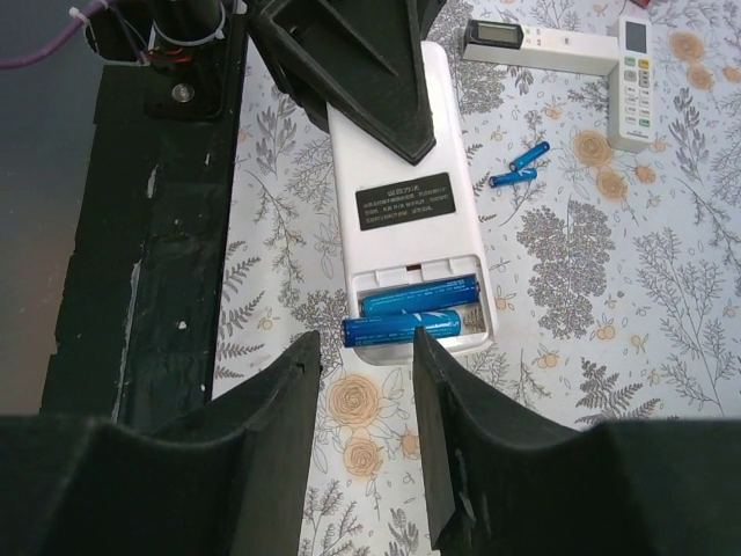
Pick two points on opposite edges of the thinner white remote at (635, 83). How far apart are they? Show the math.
Actual size ≈ 4.0 cm
Edges: (609, 83), (653, 83)
Size in pixels = 653 - 609 = 44 px
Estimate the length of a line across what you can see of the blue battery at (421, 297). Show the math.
Actual size ≈ 4.3 cm
Edges: (362, 308), (477, 288)
Size in pixels = √((477 - 362)² + (308 - 288)²) = 117 px
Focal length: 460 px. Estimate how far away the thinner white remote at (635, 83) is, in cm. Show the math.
Distance from the camera = focal length × actual size / size in pixels = 460 × 4.0 / 44 = 41.8 cm
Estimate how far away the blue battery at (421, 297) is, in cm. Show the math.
Distance from the camera = focal length × actual size / size in pixels = 460 × 4.3 / 117 = 16.9 cm
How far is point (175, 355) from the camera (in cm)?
35.1
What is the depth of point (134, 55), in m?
0.427
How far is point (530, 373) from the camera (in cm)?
36.7
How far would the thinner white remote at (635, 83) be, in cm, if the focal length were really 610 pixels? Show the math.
Distance from the camera = focal length × actual size / size in pixels = 610 × 4.0 / 44 = 55.5 cm
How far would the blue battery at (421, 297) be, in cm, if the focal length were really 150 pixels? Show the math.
Distance from the camera = focal length × actual size / size in pixels = 150 × 4.3 / 117 = 5.5 cm
